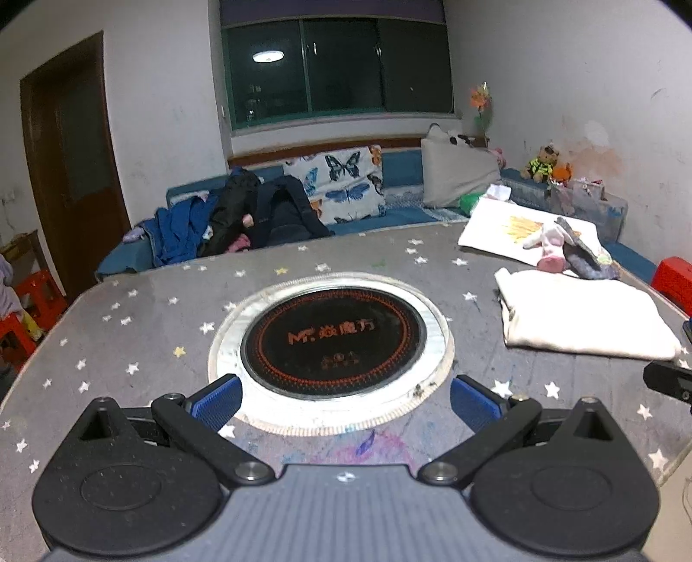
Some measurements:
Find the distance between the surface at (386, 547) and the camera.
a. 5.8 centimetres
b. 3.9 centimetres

b. 3.9 centimetres

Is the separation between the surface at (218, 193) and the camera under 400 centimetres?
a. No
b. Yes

b. Yes

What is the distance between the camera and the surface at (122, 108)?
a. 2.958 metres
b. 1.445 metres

b. 1.445 metres

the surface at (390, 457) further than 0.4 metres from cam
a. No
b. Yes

a. No

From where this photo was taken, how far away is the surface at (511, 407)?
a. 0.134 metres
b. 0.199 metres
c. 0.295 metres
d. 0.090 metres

d. 0.090 metres

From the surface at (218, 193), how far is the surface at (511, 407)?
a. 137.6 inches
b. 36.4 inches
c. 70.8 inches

c. 70.8 inches

